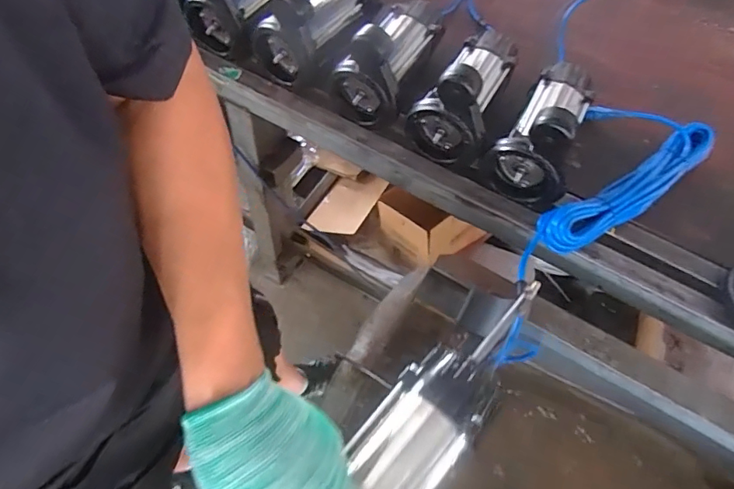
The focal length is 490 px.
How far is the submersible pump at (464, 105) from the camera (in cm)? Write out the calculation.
Opposite edges: (501, 36), (428, 157)
Actual span ≈ 22.0 cm
Span in pixels = √((501 − 428)² + (157 − 36)²) = 141 px
Depth = focal length × actual span / span in pixels = 490 × 22.0 / 141 = 76.5 cm
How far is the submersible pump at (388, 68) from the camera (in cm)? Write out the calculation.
Opposite edges: (417, 0), (350, 119)
Actual span ≈ 21.9 cm
Span in pixels = √((417 − 350)² + (119 − 0)²) = 137 px
Depth = focal length × actual span / span in pixels = 490 × 21.9 / 137 = 78.3 cm
